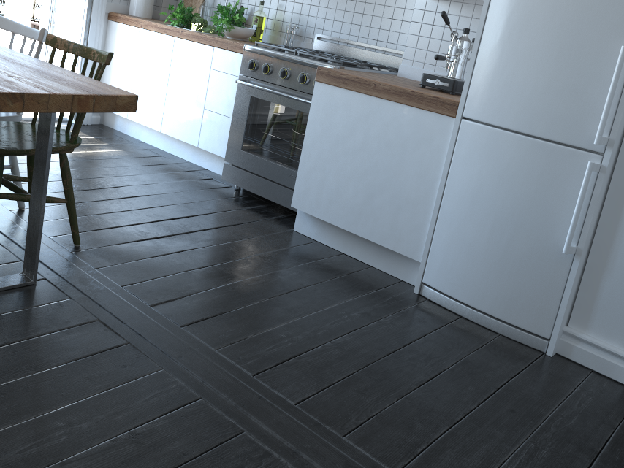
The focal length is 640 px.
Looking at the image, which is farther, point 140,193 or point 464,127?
point 140,193

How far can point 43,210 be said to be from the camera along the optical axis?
87.6 inches

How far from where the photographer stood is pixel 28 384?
5.85ft

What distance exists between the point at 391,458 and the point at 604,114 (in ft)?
4.64

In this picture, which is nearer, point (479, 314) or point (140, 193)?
point (479, 314)

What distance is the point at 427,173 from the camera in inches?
112

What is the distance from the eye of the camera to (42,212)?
2.22 metres

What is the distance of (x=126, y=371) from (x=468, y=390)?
3.65 feet

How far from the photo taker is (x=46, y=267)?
245 centimetres

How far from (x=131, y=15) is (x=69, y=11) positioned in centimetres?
1102

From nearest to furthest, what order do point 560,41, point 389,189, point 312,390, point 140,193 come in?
1. point 312,390
2. point 560,41
3. point 389,189
4. point 140,193

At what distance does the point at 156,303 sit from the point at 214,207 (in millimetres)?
1244

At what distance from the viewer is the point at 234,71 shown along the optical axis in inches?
154

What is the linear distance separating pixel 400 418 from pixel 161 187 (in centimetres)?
220

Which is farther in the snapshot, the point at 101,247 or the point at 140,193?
the point at 140,193

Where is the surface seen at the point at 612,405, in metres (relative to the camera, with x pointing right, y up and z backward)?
(1.04, -0.59, -2.35)

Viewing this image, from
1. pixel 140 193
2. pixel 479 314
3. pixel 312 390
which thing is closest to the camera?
pixel 312 390

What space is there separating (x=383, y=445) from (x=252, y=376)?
1.47 feet

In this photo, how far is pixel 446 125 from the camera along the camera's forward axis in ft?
9.01

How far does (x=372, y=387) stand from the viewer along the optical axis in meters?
2.14

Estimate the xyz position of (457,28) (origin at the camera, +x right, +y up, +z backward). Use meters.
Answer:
(0.79, 1.10, -3.37)

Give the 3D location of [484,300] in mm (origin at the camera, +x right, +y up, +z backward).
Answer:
(711, -268, -2730)

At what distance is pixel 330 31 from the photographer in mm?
4045
